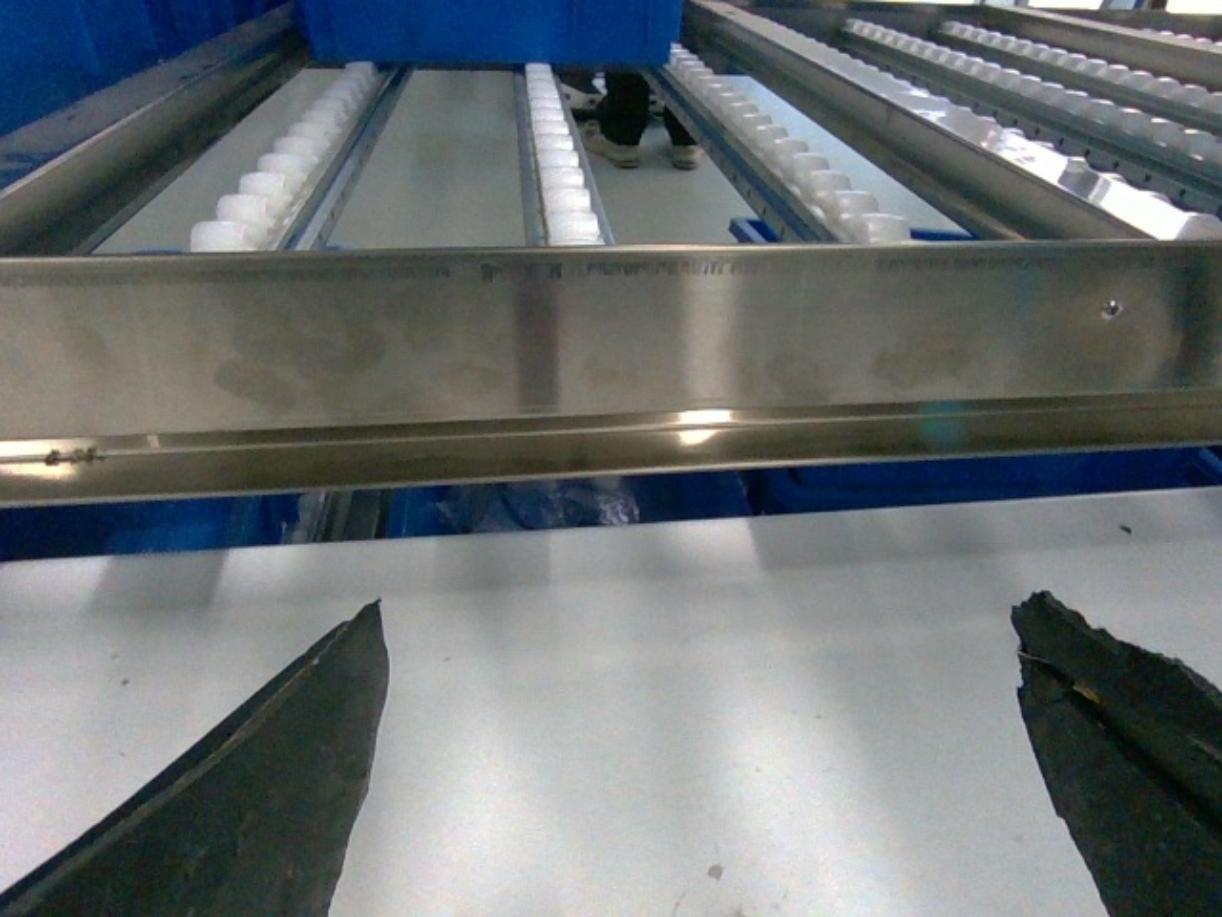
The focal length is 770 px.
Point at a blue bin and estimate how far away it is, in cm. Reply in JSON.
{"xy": [596, 33], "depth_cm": 67.9}
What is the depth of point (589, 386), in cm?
28.3
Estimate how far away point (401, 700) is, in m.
0.325
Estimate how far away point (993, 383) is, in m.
0.309
